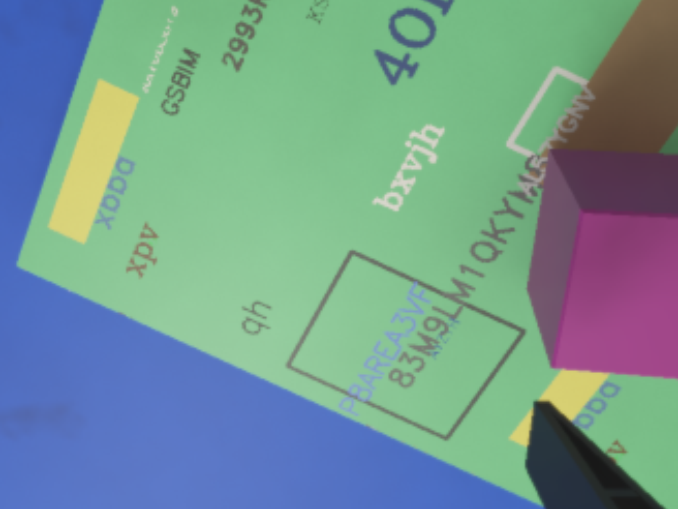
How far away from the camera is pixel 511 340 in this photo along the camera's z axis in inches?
7.98

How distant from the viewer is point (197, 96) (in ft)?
0.590

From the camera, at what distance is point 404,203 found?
0.619ft

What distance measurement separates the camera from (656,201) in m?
0.156

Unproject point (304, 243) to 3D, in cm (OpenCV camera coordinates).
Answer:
(-0.8, -0.3, 19.4)

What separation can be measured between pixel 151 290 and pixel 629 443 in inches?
4.87

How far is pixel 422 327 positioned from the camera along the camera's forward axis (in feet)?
0.665

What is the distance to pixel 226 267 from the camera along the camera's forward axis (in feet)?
0.651

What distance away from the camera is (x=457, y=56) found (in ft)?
0.570

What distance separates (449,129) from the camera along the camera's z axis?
7.11 inches

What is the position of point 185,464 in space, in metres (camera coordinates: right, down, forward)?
(-0.047, 0.064, 0.247)
